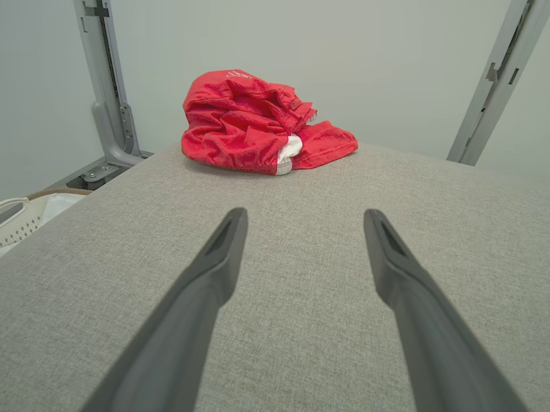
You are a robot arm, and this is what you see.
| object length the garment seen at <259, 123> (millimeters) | 247 |
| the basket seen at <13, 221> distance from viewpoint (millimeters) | 595 |
